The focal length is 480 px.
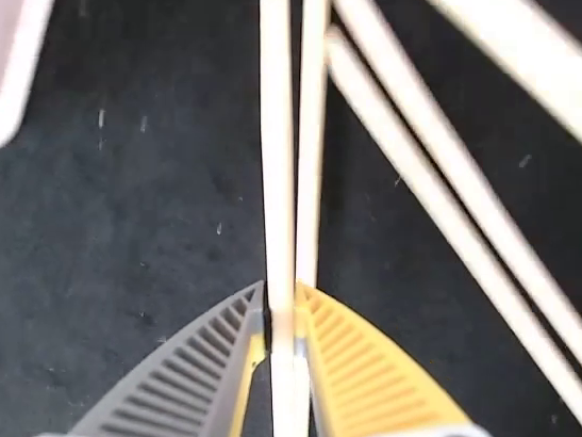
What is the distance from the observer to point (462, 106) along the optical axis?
13.3 cm

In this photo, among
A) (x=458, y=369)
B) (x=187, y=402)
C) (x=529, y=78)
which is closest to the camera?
(x=187, y=402)

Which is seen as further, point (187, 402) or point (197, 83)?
point (197, 83)

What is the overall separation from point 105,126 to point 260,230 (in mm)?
61

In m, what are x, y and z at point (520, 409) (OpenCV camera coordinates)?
(0.070, 0.058, 0.147)

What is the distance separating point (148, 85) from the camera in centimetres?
15.3

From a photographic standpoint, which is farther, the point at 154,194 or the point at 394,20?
the point at 154,194

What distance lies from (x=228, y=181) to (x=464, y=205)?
7.2cm

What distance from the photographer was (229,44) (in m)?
0.145

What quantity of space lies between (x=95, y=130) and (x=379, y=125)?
0.303 feet

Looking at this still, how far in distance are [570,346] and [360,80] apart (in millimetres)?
99

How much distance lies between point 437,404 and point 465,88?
86 millimetres

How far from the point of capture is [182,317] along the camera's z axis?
167mm

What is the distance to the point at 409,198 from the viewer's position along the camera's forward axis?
0.465 ft

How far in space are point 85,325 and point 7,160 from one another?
64mm

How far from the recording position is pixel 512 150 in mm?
133

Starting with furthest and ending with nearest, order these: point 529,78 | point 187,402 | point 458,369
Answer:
point 458,369 → point 529,78 → point 187,402

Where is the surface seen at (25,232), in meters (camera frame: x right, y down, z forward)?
(-0.095, 0.005, 0.175)

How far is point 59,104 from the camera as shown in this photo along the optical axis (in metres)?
0.162

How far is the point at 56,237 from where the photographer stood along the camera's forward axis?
0.173 m

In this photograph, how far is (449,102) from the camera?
0.440 ft

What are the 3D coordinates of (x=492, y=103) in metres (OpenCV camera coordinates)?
(0.055, -0.031, 0.131)

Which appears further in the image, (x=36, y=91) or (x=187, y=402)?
(x=36, y=91)
